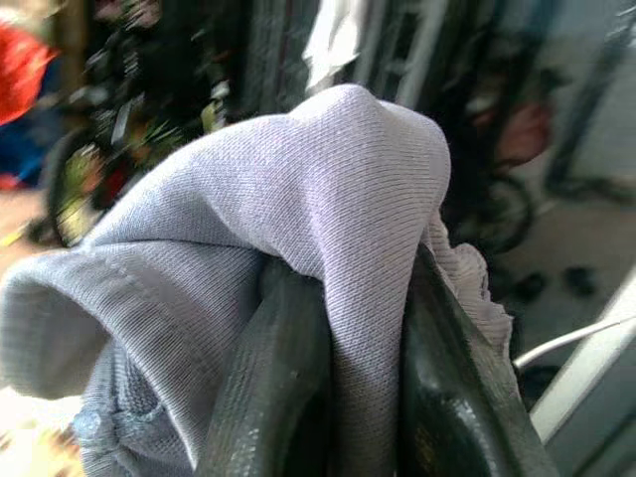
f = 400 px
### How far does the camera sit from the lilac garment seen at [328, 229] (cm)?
Maybe 6.4cm.

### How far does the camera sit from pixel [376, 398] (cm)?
Maybe 6.1cm.

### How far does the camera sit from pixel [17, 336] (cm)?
Maybe 8.8cm.

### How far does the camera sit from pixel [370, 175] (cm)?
Maybe 6.5cm.

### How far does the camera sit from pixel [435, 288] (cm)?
Maybe 6.6cm.

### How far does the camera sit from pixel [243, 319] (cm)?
Maybe 8.3cm.

